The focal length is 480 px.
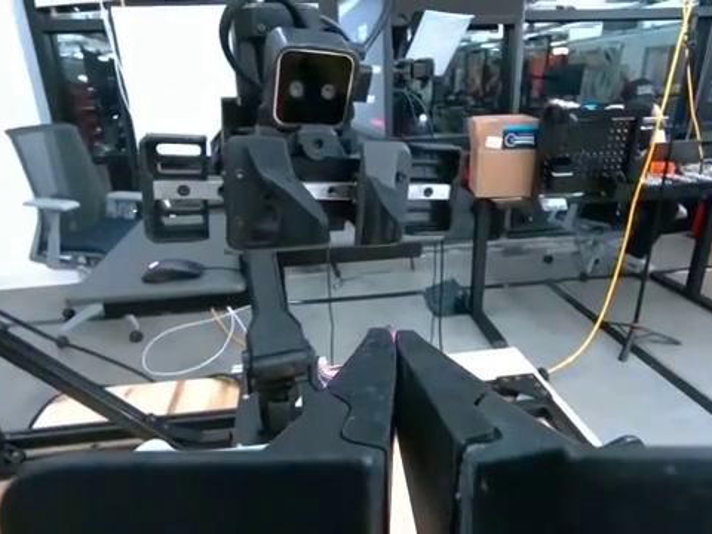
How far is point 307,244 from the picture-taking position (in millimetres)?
213

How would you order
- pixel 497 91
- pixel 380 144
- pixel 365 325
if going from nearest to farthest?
pixel 380 144
pixel 365 325
pixel 497 91

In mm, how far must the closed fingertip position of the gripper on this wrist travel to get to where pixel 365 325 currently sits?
2624

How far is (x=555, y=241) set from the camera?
3.690 m

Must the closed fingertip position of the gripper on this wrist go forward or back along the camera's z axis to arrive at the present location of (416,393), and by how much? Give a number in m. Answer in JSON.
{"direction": "back", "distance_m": 0.029}

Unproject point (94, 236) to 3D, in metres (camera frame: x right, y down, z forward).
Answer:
(-1.438, -0.167, 2.610)

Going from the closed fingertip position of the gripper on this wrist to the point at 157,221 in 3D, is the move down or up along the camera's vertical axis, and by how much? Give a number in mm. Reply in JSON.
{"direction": "up", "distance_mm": 43}

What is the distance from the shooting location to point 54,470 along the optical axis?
1.33 inches

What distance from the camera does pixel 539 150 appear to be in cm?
216.1

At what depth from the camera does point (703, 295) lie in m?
2.875

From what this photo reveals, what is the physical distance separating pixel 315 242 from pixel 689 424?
223.0 centimetres

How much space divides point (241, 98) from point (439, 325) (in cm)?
247.4

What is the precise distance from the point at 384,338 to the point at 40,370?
0.591 m

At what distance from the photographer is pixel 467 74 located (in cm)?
343.1

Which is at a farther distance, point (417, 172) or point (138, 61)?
point (138, 61)

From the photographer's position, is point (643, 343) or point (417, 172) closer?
point (417, 172)

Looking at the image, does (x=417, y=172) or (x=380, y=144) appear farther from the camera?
(x=417, y=172)

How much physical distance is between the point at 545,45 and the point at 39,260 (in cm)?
356.3

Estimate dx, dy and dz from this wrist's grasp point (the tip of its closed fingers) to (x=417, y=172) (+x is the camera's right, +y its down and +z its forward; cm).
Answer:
(3.0, -7.8, 19.7)

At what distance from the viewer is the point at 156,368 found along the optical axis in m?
2.341

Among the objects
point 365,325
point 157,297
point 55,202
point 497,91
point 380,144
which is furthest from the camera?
point 497,91

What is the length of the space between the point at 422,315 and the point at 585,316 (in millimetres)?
931

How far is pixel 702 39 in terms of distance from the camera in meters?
3.435

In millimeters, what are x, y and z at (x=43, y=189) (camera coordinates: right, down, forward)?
(-1596, -398, 2418)

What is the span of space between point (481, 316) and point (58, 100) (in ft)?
9.855

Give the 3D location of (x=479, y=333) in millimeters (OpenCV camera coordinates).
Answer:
(673, 358, 2617)

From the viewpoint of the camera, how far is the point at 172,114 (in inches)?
114.25
